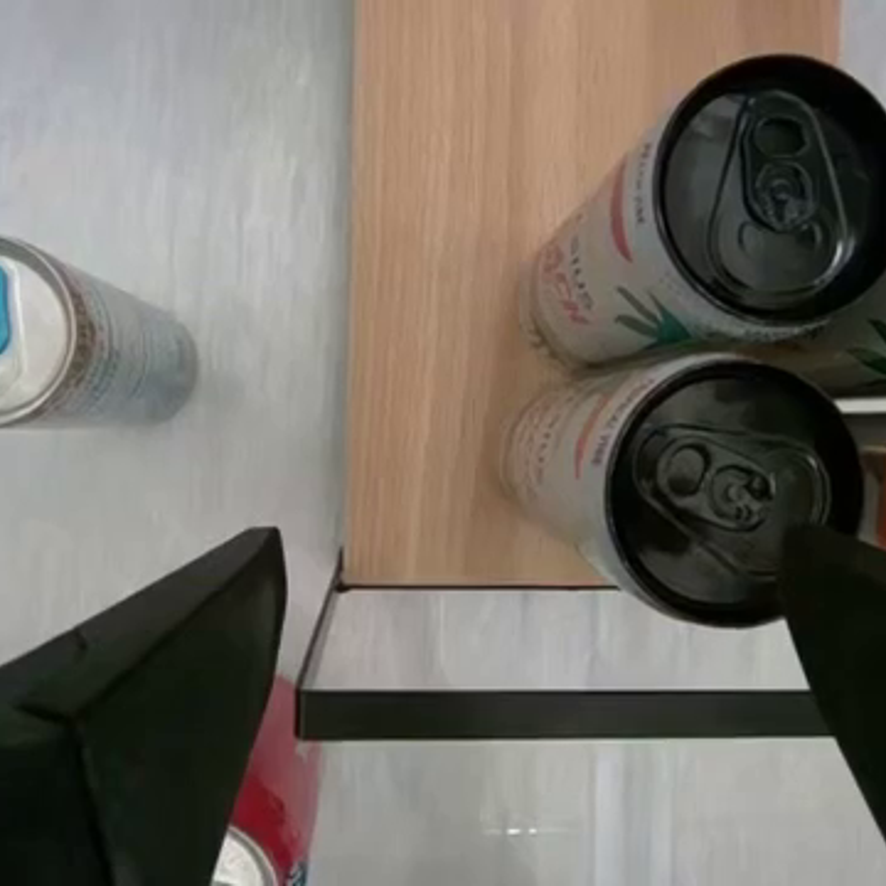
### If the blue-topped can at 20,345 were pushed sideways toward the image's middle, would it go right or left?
right

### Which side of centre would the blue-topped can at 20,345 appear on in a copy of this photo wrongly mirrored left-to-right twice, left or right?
left

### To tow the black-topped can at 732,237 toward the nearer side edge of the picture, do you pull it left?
no

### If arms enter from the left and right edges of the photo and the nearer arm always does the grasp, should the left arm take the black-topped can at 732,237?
no

